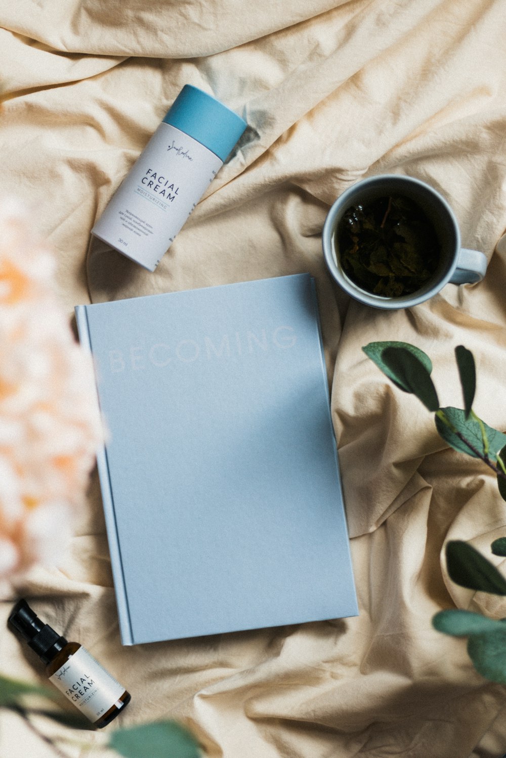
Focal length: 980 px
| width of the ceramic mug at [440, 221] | 9 centimeters |
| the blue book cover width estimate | 17 centimeters |
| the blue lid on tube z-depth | 67 centimeters |
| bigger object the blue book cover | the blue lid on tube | the blue book cover |
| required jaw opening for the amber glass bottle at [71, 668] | 3 centimeters |
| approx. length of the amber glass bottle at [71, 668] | 10 centimeters |
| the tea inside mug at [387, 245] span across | 7 centimeters |
